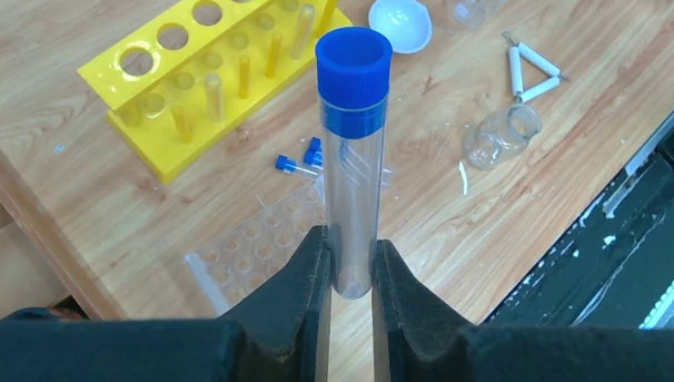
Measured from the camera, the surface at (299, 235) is 42.4cm away.
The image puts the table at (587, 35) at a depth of 54.2cm.
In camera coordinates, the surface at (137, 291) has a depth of 39.3cm.
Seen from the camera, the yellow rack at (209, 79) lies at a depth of 35.2cm.
